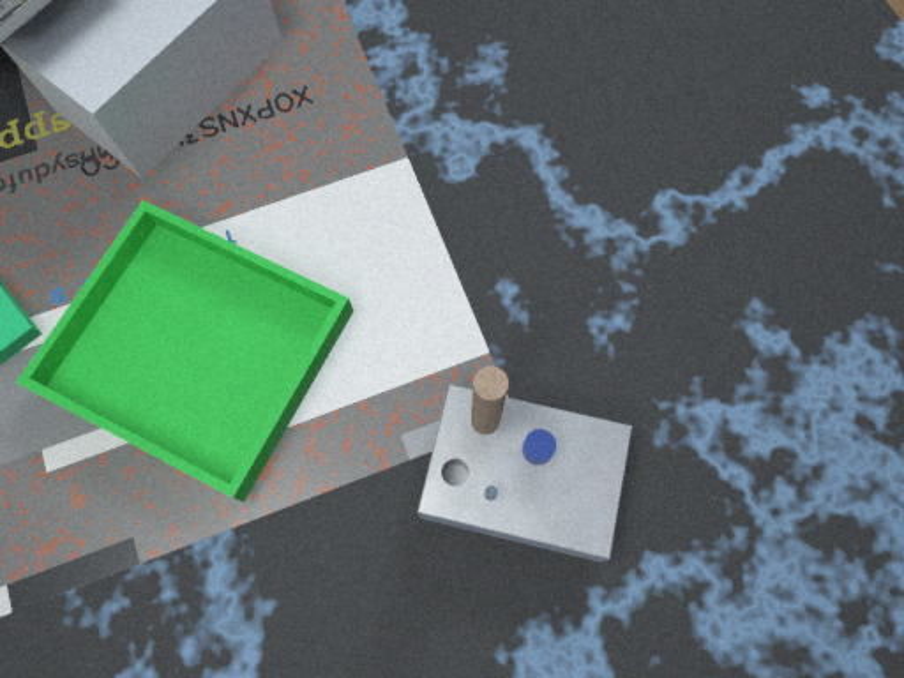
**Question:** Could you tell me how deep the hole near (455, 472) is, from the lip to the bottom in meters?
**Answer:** 0.016

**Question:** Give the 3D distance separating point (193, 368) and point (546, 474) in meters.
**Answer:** 0.162

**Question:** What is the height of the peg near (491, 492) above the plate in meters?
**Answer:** 0.007

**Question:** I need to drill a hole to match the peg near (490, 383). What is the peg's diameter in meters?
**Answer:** 0.012

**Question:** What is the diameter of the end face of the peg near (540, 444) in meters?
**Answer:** 0.013

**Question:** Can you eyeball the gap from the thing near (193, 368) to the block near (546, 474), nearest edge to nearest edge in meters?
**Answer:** 0.058

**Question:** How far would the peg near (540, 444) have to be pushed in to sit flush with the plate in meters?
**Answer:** 0.011

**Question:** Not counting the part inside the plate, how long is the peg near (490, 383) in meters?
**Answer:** 0.059

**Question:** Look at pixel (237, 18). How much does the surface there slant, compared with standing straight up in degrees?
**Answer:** 0

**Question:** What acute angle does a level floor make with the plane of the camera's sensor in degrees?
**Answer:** 18

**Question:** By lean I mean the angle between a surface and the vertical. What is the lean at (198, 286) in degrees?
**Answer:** 90

